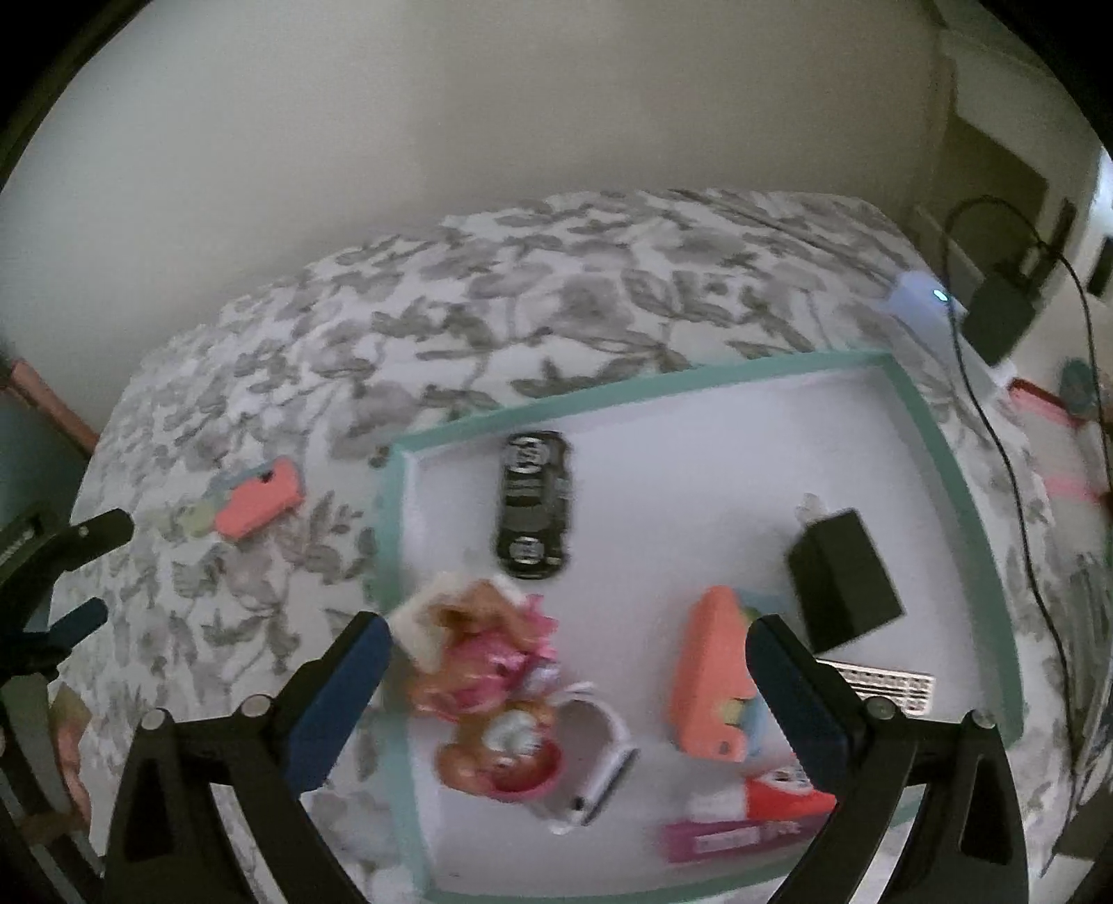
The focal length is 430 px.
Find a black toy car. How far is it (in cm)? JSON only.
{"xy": [535, 459], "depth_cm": 19.4}
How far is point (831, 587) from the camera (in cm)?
13.7
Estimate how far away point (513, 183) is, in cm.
39.1
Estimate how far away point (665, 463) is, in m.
0.213
